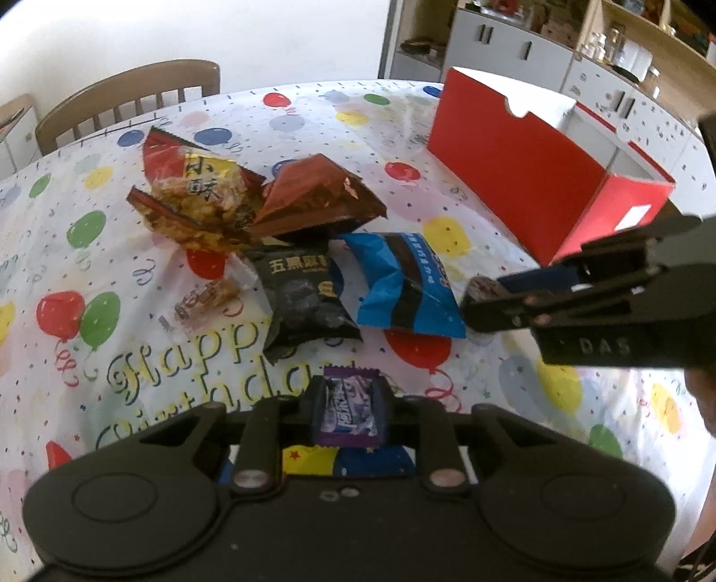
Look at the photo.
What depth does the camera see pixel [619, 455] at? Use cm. About 16 cm from the camera.
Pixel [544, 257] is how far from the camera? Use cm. Looks like 25 cm.
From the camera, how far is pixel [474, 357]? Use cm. Roughly 19 cm from the viewpoint.
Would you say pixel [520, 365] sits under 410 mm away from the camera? yep
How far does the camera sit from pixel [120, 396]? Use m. Pixel [120, 396] sits about 0.15 m away.
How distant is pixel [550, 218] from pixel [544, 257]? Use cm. ~4 cm
